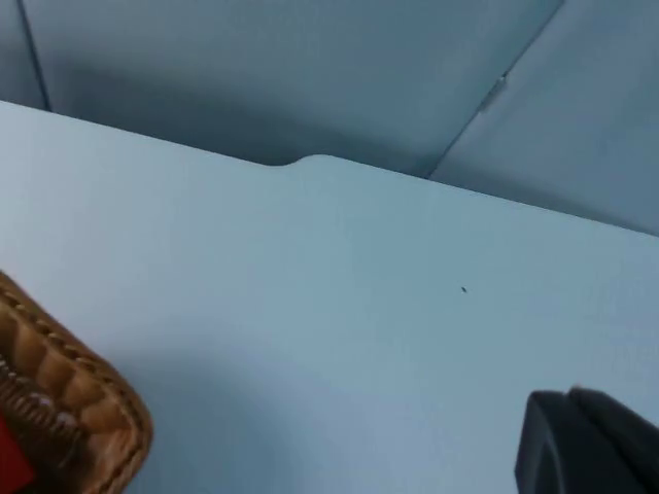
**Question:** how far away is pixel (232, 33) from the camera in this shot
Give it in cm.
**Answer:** Around 54.7 cm.

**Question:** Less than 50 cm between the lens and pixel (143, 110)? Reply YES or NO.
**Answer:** NO

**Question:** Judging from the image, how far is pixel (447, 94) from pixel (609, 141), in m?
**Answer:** Around 0.164 m, point to point.

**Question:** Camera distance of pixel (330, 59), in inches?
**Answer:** 21.9 in from the camera.

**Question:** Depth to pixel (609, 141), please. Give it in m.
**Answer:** Somewhere near 0.599 m.

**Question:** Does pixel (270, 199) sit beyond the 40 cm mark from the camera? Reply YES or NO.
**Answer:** YES

